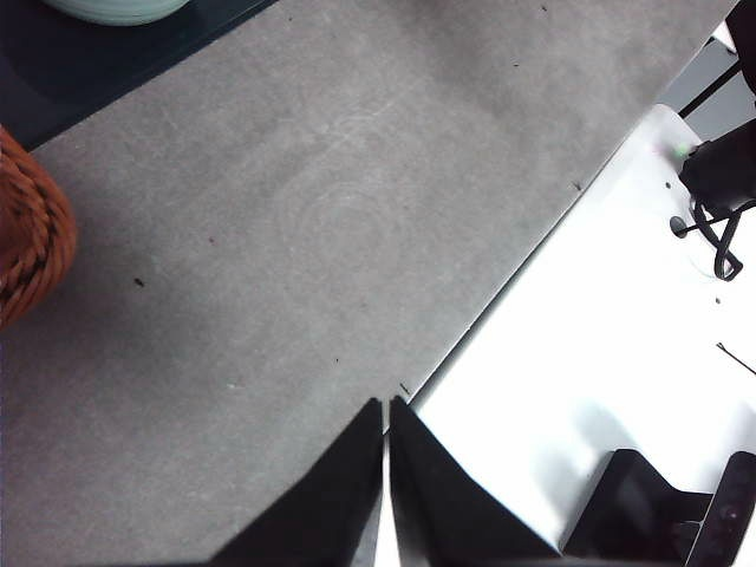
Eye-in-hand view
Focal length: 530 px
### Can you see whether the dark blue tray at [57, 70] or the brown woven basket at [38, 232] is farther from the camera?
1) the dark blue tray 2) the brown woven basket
1) the dark blue tray

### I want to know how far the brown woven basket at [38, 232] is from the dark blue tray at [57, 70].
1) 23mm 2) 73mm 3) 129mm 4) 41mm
3) 129mm

